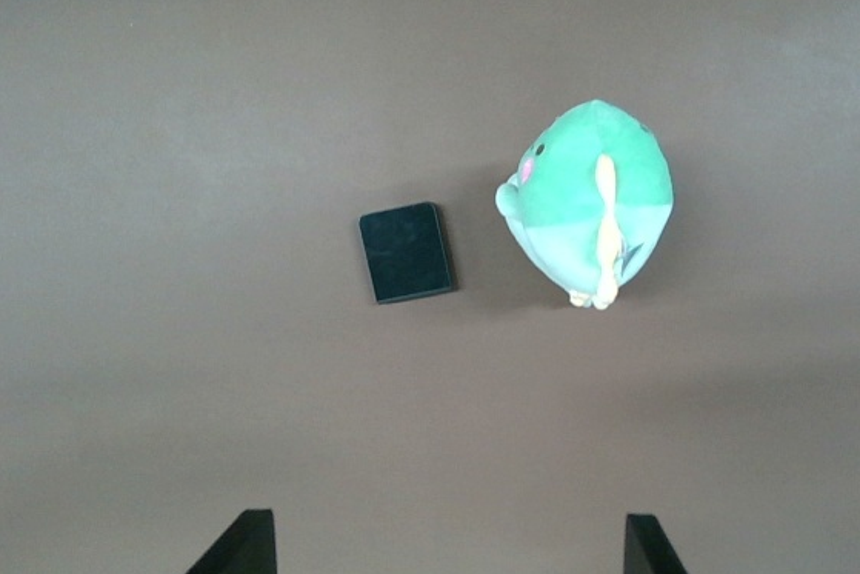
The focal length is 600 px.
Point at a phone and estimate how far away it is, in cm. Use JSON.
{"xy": [406, 251], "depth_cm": 54.7}
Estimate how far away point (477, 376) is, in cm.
57.5
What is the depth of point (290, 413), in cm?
58.7
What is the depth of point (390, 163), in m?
0.545
